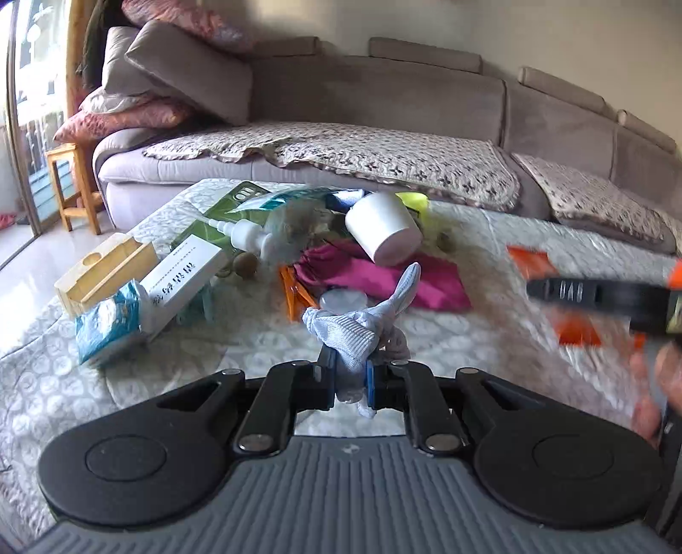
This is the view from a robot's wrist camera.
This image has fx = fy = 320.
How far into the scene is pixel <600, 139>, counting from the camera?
36.4 inches
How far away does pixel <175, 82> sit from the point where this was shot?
27.2 inches
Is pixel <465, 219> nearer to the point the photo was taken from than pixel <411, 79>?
yes
